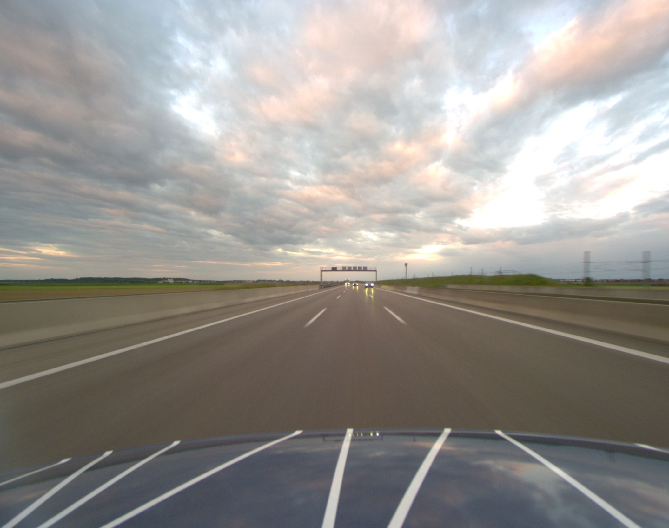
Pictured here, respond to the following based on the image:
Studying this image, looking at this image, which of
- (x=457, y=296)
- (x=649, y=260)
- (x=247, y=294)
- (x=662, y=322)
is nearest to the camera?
(x=662, y=322)

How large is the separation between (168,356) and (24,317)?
499 cm

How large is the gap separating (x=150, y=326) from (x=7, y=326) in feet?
15.2

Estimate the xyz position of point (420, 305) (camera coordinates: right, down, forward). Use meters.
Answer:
(5.36, 2.61, 17.57)

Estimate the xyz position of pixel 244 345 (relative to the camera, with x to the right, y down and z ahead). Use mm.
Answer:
(-2441, 2244, 7940)

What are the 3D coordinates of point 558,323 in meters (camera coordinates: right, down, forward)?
(7.14, 1.91, 8.68)

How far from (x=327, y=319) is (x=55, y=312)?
29.7 feet

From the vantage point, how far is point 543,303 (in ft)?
32.0

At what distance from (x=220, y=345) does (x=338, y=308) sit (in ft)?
34.6

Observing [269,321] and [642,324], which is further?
[269,321]

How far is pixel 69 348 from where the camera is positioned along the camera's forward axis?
27.7ft

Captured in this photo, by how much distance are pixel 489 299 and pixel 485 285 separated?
147 feet

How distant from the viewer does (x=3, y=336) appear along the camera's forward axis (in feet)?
26.2

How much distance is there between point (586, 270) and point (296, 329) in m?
74.8

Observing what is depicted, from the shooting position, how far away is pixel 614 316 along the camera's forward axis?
6.92 meters

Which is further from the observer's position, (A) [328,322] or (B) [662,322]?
(A) [328,322]

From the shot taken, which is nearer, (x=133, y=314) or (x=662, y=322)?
(x=662, y=322)

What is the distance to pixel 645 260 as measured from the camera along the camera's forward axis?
58.6 m

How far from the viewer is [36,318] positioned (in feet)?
28.9

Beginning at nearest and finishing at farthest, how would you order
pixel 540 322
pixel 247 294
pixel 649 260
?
pixel 540 322, pixel 247 294, pixel 649 260

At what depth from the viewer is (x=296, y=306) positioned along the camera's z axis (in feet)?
67.2

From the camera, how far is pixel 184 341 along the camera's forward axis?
28.9 feet

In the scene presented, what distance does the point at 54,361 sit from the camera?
7013mm
